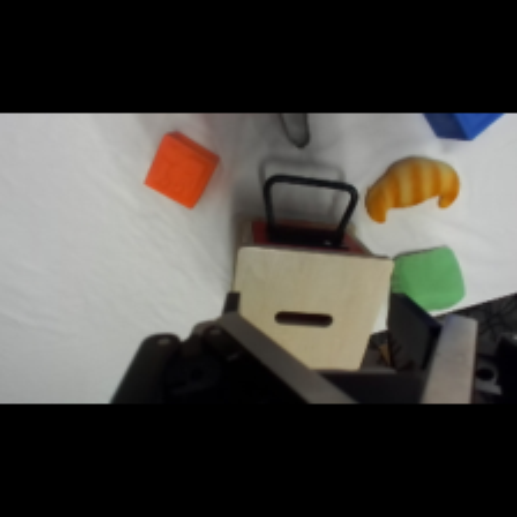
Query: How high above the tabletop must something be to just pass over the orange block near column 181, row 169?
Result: It reaches 5.2 cm.
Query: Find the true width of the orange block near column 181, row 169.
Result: 5.6 cm
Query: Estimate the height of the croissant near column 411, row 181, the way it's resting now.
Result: It's 2.6 cm tall.
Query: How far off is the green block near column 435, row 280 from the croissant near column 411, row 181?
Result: Best guess: 14.7 cm.
